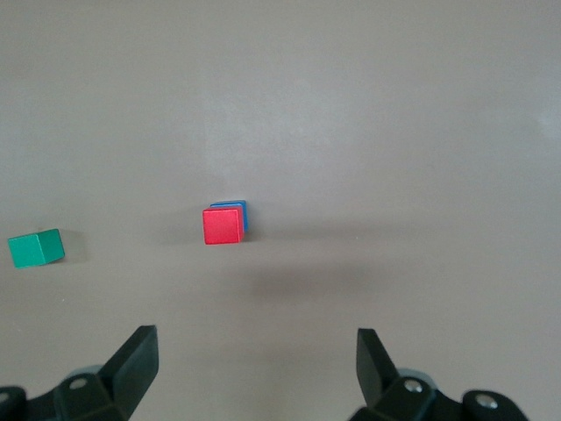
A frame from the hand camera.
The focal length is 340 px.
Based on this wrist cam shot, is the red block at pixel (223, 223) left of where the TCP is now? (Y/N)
Y.

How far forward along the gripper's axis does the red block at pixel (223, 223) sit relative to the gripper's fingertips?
30.7 cm.

